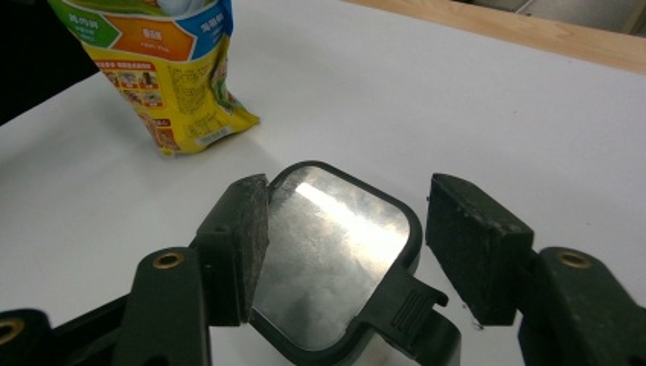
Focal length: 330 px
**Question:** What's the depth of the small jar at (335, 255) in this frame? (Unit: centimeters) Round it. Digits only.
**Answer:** 13

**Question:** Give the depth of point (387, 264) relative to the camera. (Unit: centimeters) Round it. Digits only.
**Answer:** 12

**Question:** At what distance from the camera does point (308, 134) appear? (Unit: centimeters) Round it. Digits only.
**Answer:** 30

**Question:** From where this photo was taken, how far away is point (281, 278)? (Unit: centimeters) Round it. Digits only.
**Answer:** 13

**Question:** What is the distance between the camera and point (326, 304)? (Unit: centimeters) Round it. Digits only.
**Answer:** 12

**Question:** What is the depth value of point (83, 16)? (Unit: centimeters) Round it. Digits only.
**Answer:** 23

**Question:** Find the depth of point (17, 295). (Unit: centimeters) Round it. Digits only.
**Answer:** 26

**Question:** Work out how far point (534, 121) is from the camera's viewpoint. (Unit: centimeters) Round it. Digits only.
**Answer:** 26

